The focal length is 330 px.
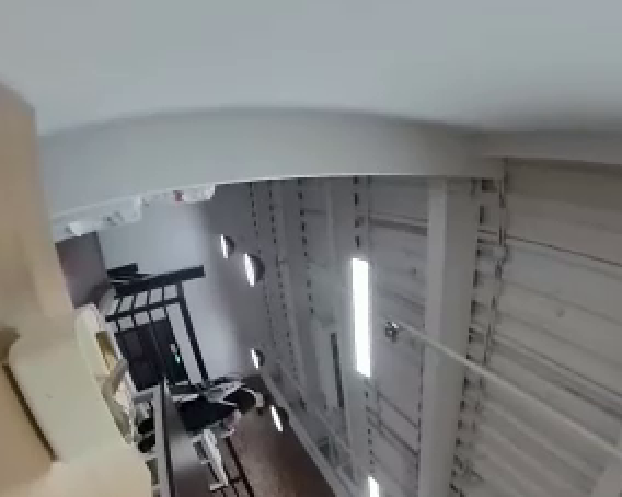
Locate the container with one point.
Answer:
(66, 390)

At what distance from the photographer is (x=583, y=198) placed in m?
1.28

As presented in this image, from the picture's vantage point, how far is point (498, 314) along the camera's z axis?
180.6 centimetres

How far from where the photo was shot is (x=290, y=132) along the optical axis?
50.56 inches

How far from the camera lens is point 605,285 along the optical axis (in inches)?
46.37

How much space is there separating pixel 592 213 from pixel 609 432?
1130 mm

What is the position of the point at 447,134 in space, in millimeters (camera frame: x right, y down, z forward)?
(608, -561, 1512)

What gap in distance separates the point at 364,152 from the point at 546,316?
1.26 metres

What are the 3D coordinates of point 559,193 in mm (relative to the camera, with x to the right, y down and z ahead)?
(1182, -350, 1404)

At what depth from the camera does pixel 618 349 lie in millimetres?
1088

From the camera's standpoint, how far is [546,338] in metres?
1.48

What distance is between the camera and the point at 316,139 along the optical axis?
1.32 metres

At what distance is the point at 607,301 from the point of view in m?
1.16
